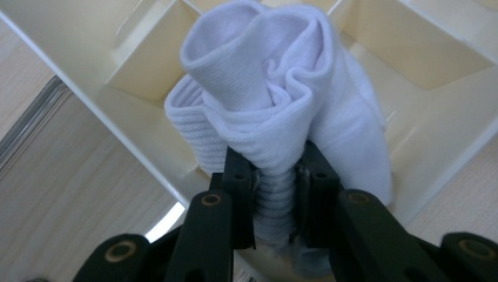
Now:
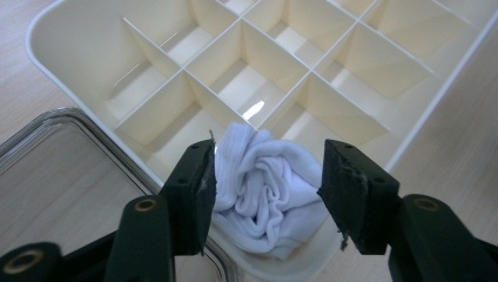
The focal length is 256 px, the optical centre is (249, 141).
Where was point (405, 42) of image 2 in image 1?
out of view
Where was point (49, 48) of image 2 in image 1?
out of view
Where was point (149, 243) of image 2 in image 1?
on the gripper
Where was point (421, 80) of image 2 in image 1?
out of view
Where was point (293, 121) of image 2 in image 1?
hidden
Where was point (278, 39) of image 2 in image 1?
out of view
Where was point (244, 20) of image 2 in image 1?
out of view
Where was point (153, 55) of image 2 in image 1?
out of view
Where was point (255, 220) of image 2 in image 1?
moved
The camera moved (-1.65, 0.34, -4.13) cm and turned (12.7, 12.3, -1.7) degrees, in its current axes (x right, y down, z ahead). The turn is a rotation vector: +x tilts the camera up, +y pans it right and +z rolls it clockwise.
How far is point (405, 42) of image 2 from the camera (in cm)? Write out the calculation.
Match in image 1: out of view, so can't triangulate
Depth by eye ≈ 22.4 cm
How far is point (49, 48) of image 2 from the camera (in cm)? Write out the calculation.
Match in image 1: out of view, so can't triangulate
Depth by eye ≈ 15.2 cm
